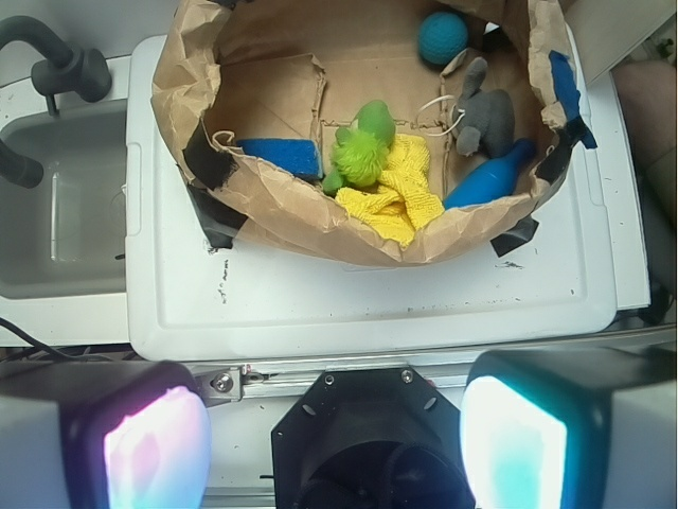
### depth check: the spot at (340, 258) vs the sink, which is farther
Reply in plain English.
From the camera's viewpoint, the farther of the spot at (340, 258) and the sink is the sink.

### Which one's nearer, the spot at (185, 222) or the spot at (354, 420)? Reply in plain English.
Between the spot at (185, 222) and the spot at (354, 420), the one more in the foreground is the spot at (354, 420).

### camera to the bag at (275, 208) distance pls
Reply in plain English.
Seen from the camera, the bag at (275, 208) lies at a depth of 17.3cm.

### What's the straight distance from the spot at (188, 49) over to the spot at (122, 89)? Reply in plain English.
A string stretched from the spot at (188, 49) to the spot at (122, 89) would measure 18.4cm.

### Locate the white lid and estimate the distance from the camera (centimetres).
(370, 303), 28.7cm

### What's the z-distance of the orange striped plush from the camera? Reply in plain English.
I can't tell, because I don't see any orange striped plush.

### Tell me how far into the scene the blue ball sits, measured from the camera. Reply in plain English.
The blue ball is at a depth of 26.4cm.

